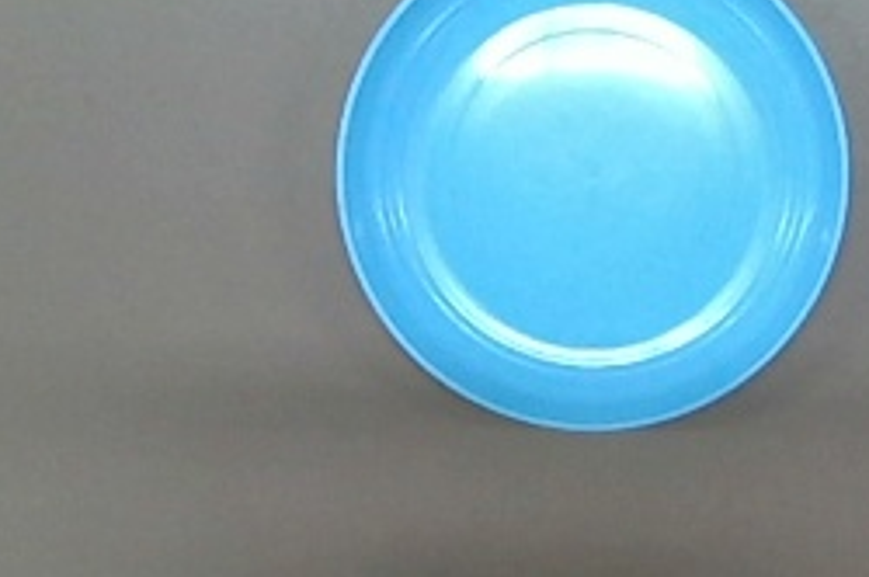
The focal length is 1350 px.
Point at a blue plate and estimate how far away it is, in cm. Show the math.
Location: (596, 133)
Opposite edges: (338, 173), (846, 173)
Size in the image = 846 − 338 = 508 px
Physical size ≈ 19.7 cm
Depth = focal length × physical size / size in the image = 1350 × 19.7 / 508 = 52.4 cm
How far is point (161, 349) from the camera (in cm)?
55.5
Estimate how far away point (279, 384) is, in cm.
55.7
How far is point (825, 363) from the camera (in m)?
0.556
